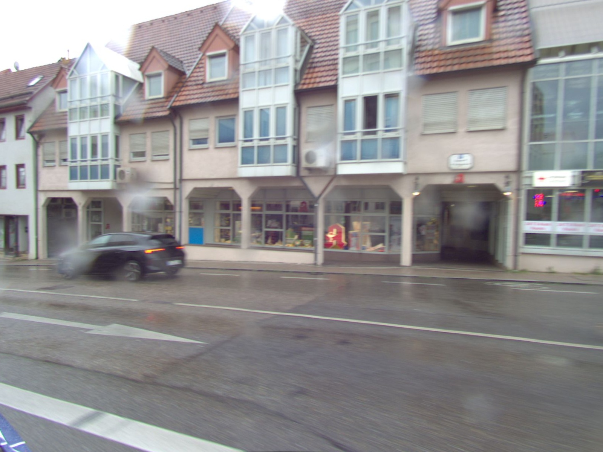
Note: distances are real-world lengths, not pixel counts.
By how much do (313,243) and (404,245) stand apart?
5.12m

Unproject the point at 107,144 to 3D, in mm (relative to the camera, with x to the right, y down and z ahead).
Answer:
(-9286, -3780, 17541)

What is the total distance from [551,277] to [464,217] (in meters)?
16.4

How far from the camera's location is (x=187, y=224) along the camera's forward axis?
16.9 meters

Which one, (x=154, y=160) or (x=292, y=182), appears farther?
(x=154, y=160)

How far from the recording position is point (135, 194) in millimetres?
17741

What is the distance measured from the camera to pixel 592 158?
11334mm

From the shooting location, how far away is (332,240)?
16624 mm

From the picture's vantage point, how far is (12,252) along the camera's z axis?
22123 millimetres

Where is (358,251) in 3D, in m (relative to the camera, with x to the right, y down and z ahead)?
(2.38, 1.04, 16.07)

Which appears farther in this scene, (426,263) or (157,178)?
(157,178)

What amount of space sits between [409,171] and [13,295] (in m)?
11.8

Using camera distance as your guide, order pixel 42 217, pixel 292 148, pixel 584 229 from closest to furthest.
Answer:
pixel 584 229
pixel 292 148
pixel 42 217

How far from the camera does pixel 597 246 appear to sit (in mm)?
11458

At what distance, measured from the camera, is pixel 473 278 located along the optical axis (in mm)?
10678

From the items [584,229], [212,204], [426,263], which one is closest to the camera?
[584,229]

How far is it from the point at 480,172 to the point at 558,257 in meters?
3.37

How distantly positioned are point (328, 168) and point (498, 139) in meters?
5.48

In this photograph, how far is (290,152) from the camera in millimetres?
13940

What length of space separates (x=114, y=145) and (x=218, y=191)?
17.4ft

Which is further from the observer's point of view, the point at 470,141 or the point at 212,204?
the point at 212,204

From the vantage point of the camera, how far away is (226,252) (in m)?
15.9

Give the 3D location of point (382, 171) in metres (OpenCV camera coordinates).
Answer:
(2.70, -1.76, 12.74)
